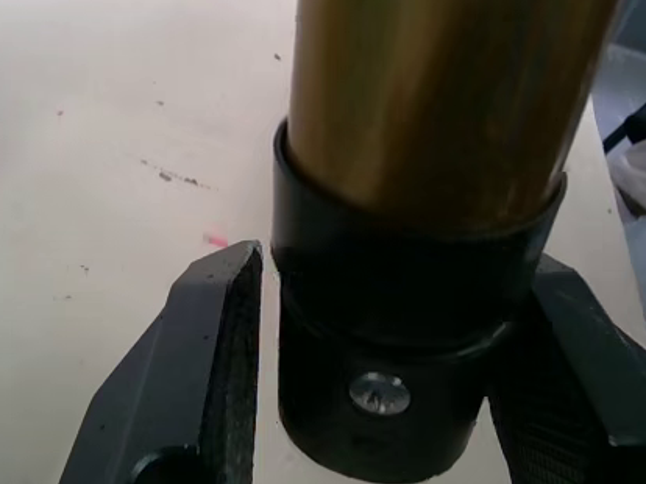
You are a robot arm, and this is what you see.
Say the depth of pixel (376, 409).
7.5 cm

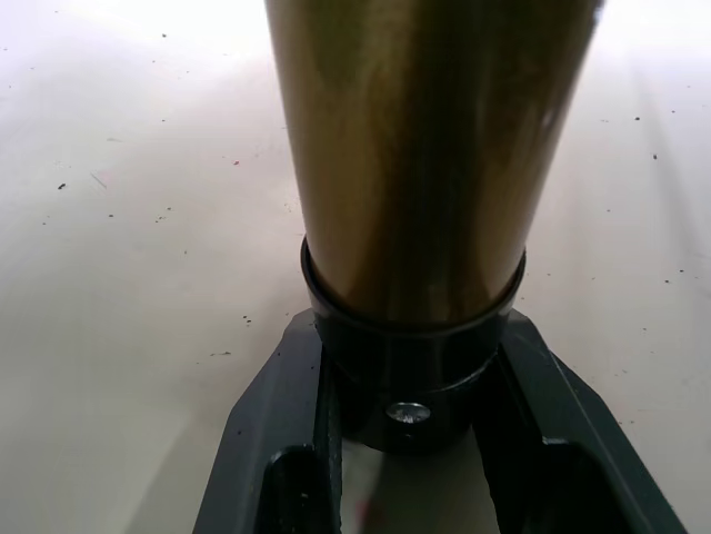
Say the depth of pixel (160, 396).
9.4 cm

